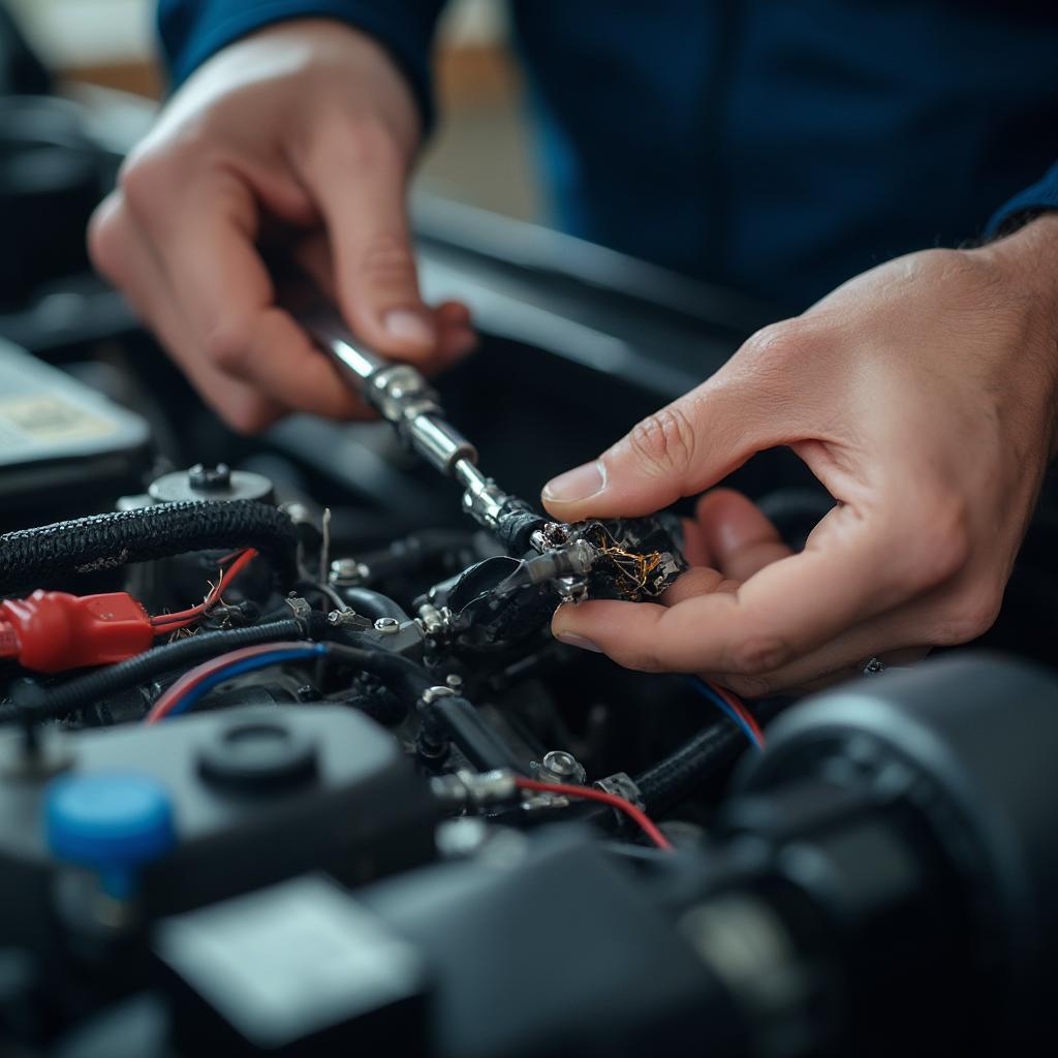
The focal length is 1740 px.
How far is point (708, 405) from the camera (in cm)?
51.2
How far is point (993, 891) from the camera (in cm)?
35.7
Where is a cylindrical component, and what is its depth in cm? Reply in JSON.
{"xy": [211, 485], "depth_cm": 54.5}
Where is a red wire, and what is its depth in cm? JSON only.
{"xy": [210, 670], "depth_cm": 44.3}
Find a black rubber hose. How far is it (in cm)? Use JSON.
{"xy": [688, 767], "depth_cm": 48.9}
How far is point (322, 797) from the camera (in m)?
0.376
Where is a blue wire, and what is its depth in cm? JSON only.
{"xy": [239, 671], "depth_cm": 45.1}
